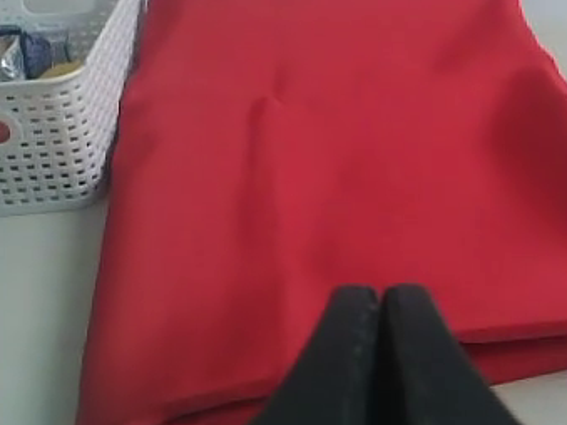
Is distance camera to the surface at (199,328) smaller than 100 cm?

Yes.

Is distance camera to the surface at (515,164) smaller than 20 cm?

No.

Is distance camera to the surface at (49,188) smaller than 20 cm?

No.

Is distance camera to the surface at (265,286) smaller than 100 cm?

Yes.

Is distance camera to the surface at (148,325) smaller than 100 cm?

Yes.

